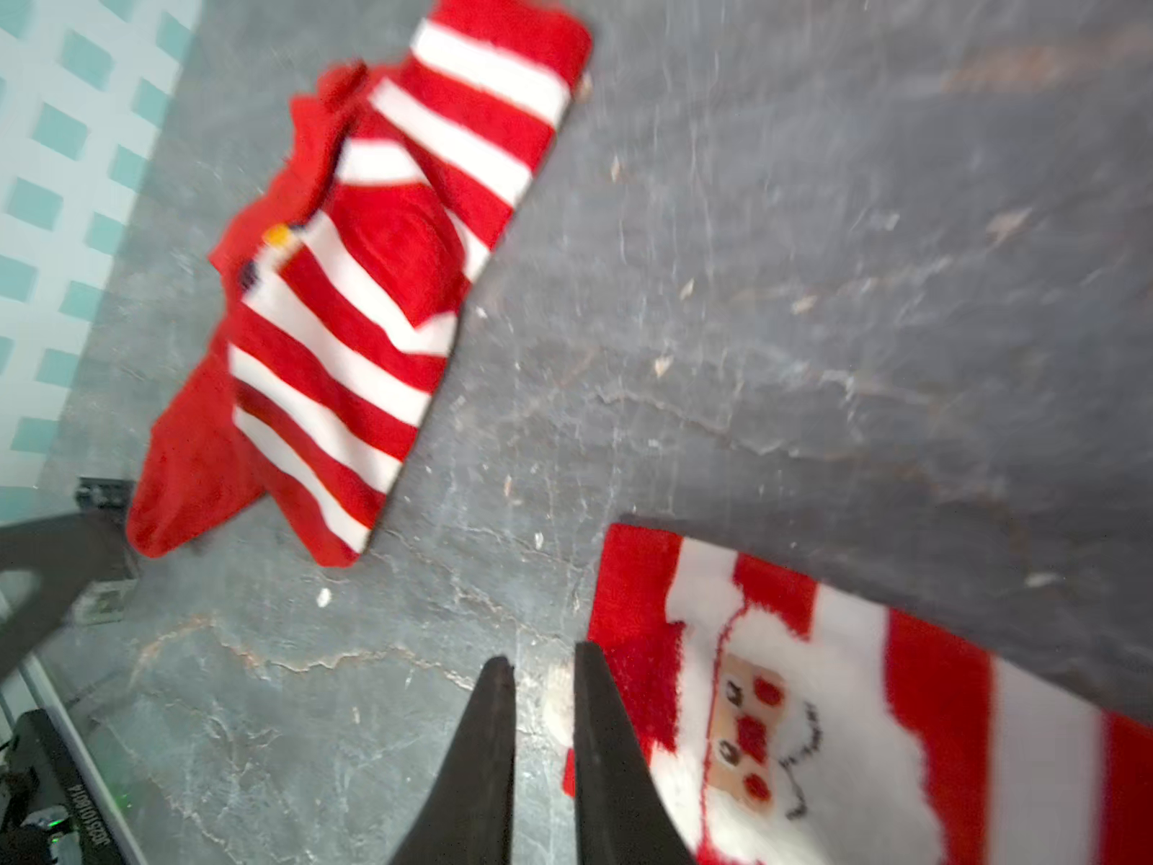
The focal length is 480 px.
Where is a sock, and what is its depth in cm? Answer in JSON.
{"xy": [343, 326], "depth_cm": 19.1}
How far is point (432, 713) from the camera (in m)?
0.175
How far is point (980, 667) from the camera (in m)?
0.101
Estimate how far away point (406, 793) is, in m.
0.174
